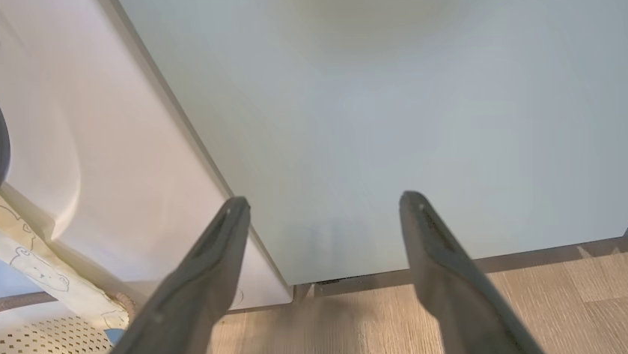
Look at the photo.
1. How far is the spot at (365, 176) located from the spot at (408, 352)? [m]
0.279
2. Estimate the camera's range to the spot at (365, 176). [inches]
13.2
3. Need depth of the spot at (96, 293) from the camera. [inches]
17.4
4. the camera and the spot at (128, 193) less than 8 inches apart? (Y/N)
N
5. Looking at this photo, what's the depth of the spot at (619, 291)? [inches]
18.2
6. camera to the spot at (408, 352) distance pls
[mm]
478
